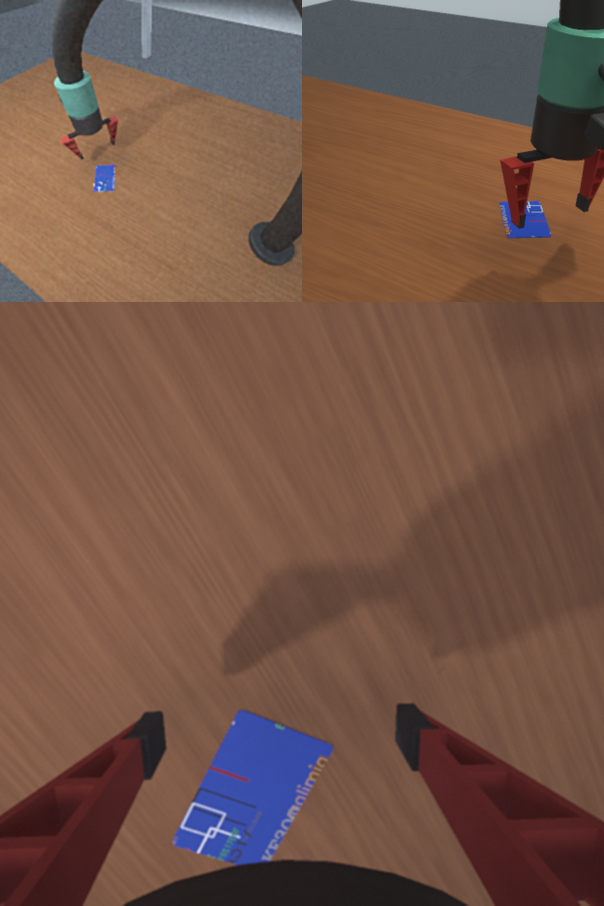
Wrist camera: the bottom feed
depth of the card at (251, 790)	19 centimetres
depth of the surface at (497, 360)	16 centimetres
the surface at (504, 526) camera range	17 centimetres
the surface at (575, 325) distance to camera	16 centimetres
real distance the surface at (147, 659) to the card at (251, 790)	9 centimetres
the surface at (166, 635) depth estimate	16 centimetres
